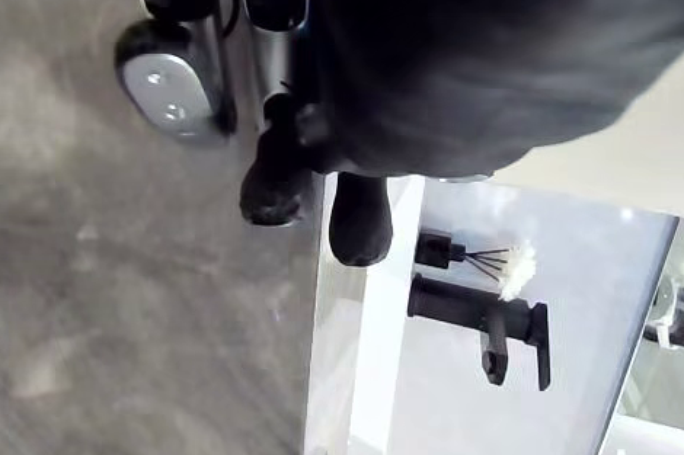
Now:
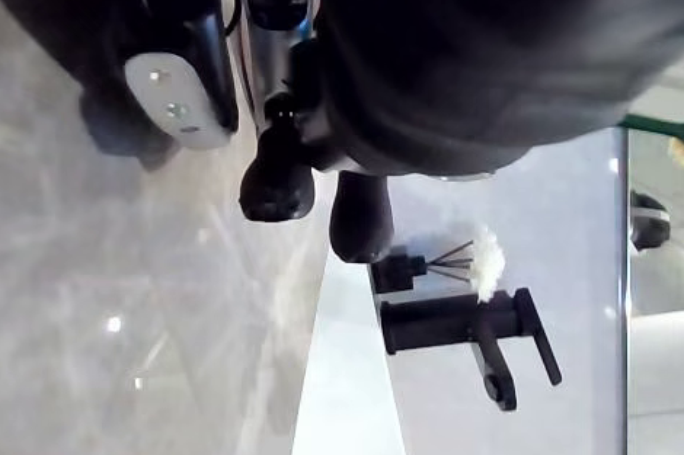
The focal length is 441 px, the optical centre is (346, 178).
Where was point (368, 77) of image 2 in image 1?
on the gripper
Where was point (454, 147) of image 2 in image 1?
on the gripper
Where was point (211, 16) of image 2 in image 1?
on the gripper
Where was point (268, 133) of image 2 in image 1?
on the gripper
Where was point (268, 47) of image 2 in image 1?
on the gripper
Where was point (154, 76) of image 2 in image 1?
on the gripper
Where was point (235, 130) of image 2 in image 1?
on the gripper
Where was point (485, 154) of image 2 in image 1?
on the gripper
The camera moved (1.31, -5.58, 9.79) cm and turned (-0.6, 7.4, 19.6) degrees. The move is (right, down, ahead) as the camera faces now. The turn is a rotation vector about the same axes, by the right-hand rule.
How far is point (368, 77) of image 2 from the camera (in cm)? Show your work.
In image 1: it moves with the camera, so can't triangulate
Estimated depth ~ 6.6 cm
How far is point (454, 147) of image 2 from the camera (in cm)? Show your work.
In image 1: it moves with the camera, so can't triangulate
Estimated depth ~ 7.3 cm
